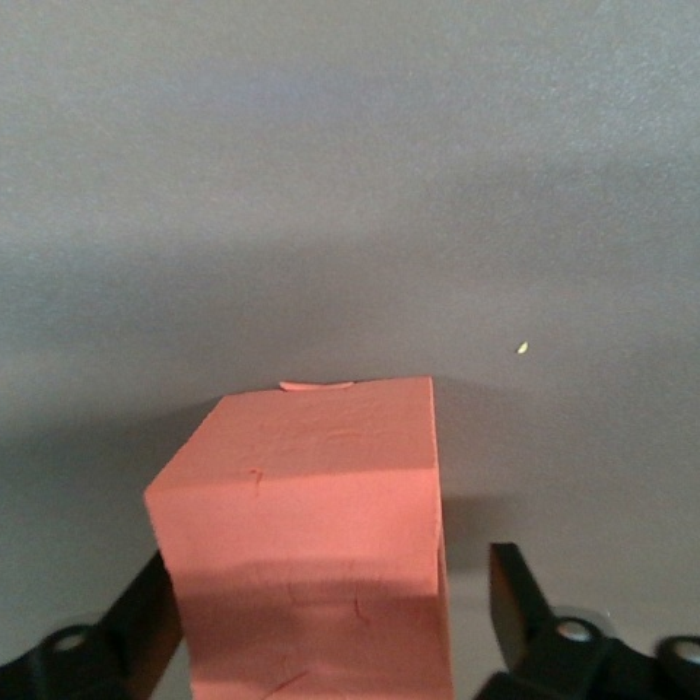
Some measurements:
Q1. What translation, sideways and vertical only, points the jaws at the small matte orange foam cube seen at 296,506 (cm)? Number only. Use signs: + is left and down.
A1. [+0.6, -3.4]

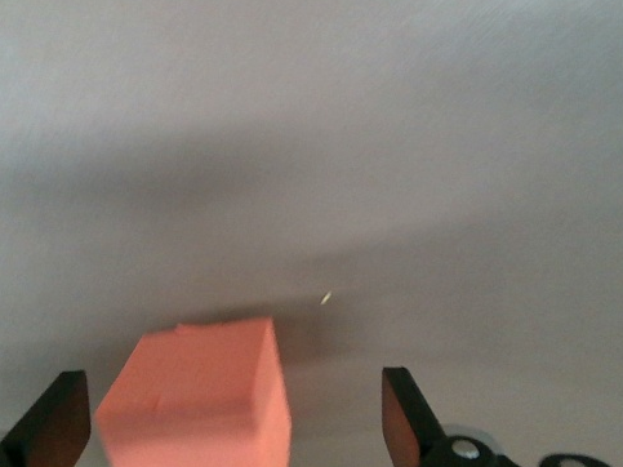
Q2. What translation, sideways and vertical only, points the jaws at the small matte orange foam cube seen at 192,418 (cm)? Number only. Use signs: + is left and down.
A2. [+1.5, +1.6]

